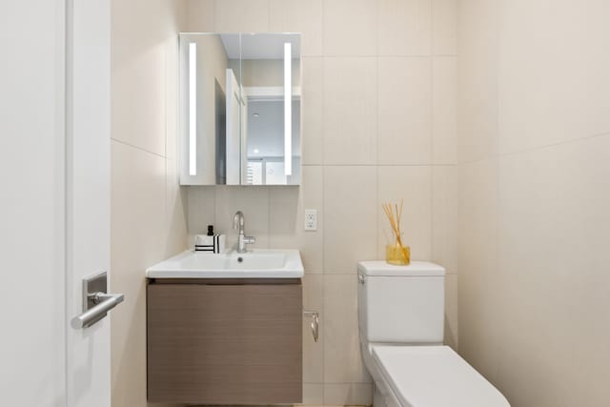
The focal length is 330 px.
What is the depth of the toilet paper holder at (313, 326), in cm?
155.9
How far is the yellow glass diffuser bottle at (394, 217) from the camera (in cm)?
163.3
